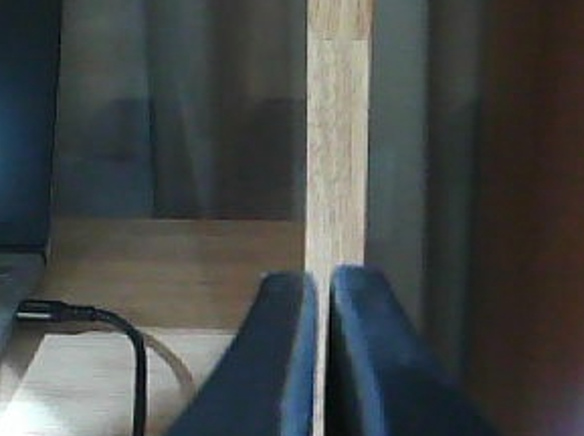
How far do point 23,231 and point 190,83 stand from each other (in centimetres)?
19.3

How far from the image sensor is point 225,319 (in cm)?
52.5

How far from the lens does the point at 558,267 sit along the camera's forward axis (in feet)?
1.977

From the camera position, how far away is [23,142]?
21.89 inches

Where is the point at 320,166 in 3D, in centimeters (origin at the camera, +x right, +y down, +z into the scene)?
(0.9, -1.5, 29.4)

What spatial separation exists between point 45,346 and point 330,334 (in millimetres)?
409

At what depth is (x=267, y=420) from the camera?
8.6 centimetres

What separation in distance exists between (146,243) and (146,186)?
0.369 feet

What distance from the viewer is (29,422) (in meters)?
0.448

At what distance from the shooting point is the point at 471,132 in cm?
71.8

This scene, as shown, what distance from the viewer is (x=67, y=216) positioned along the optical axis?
2.088 ft

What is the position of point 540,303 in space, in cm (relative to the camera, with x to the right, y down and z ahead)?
(15.9, 5.4, 64.8)

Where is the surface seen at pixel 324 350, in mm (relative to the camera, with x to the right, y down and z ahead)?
(4, 15, 120)

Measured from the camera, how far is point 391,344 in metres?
0.099

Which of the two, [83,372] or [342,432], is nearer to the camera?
[342,432]

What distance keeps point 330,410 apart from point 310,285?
1.4 cm

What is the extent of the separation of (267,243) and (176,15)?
0.178 m

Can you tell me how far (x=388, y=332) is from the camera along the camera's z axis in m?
0.101

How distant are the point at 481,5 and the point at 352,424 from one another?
0.607 m
